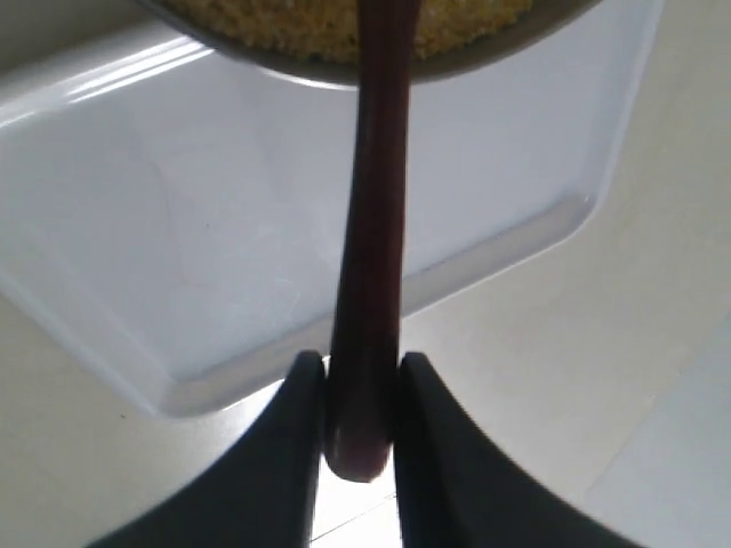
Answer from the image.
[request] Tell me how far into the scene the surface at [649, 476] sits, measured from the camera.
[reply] 32.9 in
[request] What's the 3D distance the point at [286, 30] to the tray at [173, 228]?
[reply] 4.7 in
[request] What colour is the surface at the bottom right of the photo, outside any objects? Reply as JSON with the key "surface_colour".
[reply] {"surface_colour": "pale beige or off-white"}
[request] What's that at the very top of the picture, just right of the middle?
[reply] It's part of a round, dark-rimmed container holding golden, grainy material.
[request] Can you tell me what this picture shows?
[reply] A dark gripper holds a dark reddish-brown handle that reaches up over a round container of golden, grainy material, with a pale tray underneath on a light surface.
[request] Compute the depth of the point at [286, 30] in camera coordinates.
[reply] 4.1 in
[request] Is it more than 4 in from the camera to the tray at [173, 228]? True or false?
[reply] True
